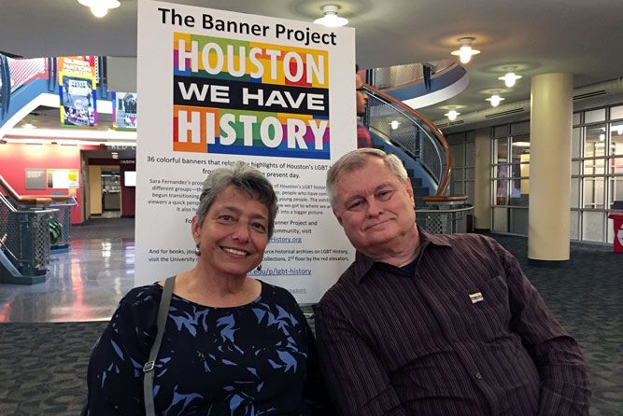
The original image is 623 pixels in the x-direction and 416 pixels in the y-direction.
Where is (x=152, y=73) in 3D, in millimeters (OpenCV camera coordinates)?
(-592, -503, 1957)

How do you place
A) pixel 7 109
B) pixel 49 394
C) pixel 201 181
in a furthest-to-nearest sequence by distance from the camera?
pixel 7 109, pixel 49 394, pixel 201 181

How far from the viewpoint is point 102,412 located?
1.32 m

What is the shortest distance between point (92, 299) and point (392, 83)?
9934 millimetres

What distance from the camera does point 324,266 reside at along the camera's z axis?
2166mm

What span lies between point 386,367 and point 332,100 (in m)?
1.13

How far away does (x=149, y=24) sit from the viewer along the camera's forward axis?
1967mm

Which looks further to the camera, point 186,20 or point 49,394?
point 49,394

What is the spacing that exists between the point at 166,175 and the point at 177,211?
139 millimetres

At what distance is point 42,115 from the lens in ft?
54.2

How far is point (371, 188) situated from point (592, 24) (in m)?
5.86

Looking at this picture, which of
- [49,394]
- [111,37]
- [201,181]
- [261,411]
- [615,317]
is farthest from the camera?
[111,37]

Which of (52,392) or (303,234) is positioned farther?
(52,392)

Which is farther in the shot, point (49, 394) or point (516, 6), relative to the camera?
point (516, 6)

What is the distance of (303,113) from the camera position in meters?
2.15

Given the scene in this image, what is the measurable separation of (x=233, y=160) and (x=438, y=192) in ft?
22.7

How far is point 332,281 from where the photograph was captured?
2.17 meters

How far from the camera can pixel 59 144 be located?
1962 cm

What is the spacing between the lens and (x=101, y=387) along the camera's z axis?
4.34ft

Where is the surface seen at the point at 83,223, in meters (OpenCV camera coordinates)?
(-9.06, 0.61, 20.77)

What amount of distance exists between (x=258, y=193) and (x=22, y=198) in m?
7.83

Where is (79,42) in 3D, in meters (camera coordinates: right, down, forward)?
(-3.17, -2.27, 7.20)

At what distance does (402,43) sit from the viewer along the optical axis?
7100 mm
